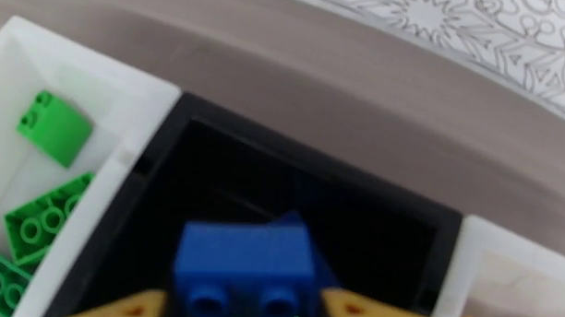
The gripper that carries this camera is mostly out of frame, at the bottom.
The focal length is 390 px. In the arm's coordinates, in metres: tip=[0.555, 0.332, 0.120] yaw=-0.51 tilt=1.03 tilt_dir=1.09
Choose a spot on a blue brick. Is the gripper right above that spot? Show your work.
Blue brick: pixel (245, 268)
Spot straight below the gripper: (256, 310)
Offset right in the image ≈ -0.002 m
Offset up in the image ≈ 0.009 m
Image right, in the arm's axes = (cos(yaw), sin(yaw)) = (cos(-0.51), sin(-0.51)) = (0.873, -0.488)
Image up, in the arm's axes = (-sin(yaw), cos(yaw)) = (0.488, 0.873)
Move = offset right * image right + offset up * image up = -0.002 * (0.873, -0.488) + 0.009 * (0.488, 0.873) = (0.003, 0.009) m
Goal = tip + move = (0.555, 0.332) + (0.003, 0.009) = (0.558, 0.341) m
Length of the move = sqrt(0.003^2 + 0.009^2) = 0.009 m
Lined up (within 0.02 m)? 0.009 < 0.02, so yes
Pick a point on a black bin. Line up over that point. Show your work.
Black bin: pixel (186, 194)
Spot straight below the gripper: (256, 310)
Offset right in the image ≈ -0.032 m
Offset up in the image ≈ 0.055 m
Image right, in the arm's axes = (cos(yaw), sin(yaw)) = (cos(-0.51), sin(-0.51)) = (0.873, -0.488)
Image up, in the arm's axes = (-sin(yaw), cos(yaw)) = (0.488, 0.873)
Move = offset right * image right + offset up * image up = -0.032 * (0.873, -0.488) + 0.055 * (0.488, 0.873) = (-0.001, 0.064) m
Goal = tip + move = (0.555, 0.332) + (-0.001, 0.064) = (0.554, 0.396) m
Length of the move = sqrt((-0.001)^2 + 0.064^2) = 0.064 m
Lined up before the move (within 0.02 m)? 0.064 >= 0.02, so no
